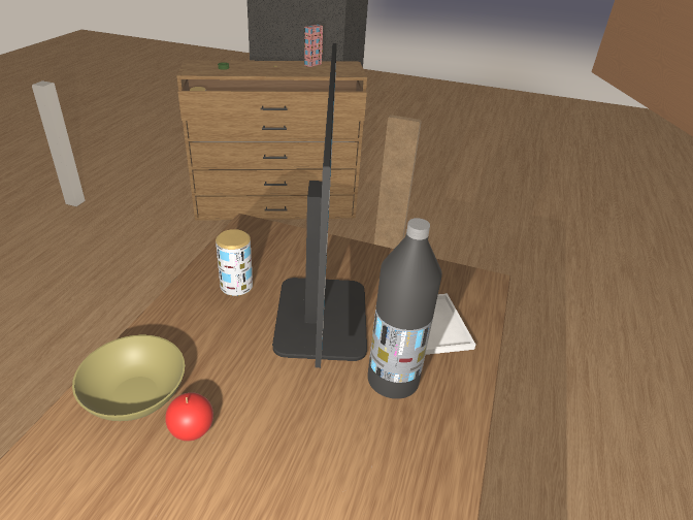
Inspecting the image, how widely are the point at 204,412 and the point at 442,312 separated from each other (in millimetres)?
505

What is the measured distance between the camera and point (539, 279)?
2643 millimetres

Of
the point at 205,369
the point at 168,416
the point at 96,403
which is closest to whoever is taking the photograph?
the point at 168,416

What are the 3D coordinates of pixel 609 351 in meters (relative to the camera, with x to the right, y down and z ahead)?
(1.089, 0.378, 2.267)

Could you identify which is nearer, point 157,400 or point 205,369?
point 157,400

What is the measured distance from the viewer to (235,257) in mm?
999

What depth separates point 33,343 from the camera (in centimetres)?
208.2

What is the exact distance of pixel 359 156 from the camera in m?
2.775

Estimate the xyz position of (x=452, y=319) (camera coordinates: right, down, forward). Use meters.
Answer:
(0.203, 0.114, 1.041)

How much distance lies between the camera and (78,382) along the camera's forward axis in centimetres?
80.5

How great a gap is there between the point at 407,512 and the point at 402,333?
0.792ft

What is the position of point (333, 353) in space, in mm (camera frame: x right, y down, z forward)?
(-24, 164, 938)

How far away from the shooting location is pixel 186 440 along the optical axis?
0.763 m

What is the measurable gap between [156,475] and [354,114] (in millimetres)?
2013

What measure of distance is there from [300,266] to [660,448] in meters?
1.533

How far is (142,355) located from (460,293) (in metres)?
0.629

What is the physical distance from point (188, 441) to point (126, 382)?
0.171m

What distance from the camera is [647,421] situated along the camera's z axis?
1.986 meters

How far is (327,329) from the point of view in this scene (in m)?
0.985

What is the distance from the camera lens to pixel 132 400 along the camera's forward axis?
832mm

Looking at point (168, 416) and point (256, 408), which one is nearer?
point (168, 416)

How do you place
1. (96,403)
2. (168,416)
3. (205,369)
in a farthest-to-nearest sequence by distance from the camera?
(205,369)
(96,403)
(168,416)
